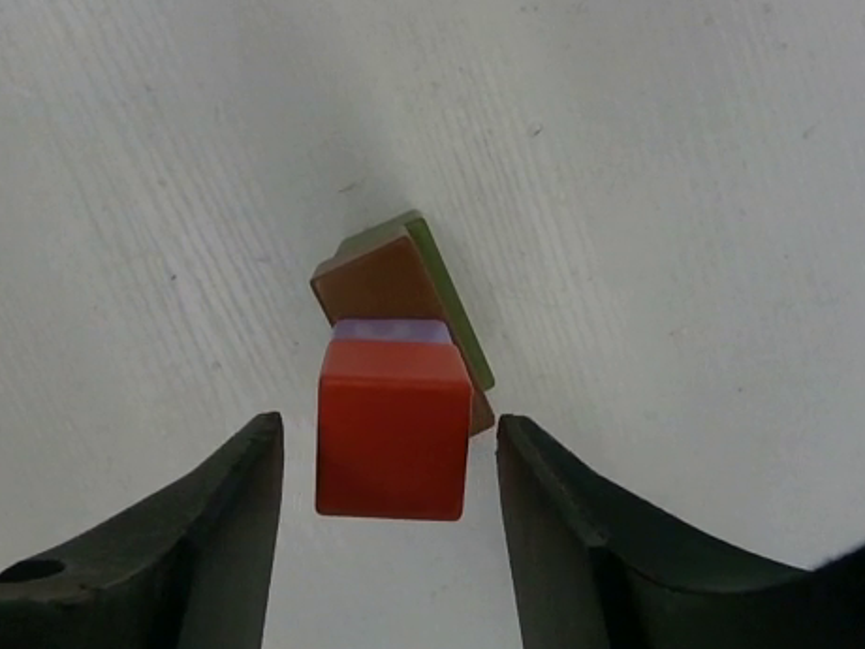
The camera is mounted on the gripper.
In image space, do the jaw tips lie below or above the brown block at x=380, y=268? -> In the camera image, the jaw tips are below the brown block at x=380, y=268.
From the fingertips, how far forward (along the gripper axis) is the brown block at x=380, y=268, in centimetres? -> Looks like 5.6 centimetres.
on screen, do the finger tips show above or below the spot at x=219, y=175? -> The finger tips appear below the spot at x=219, y=175 in the frame.
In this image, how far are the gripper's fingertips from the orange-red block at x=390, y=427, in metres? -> About 0.008 metres.
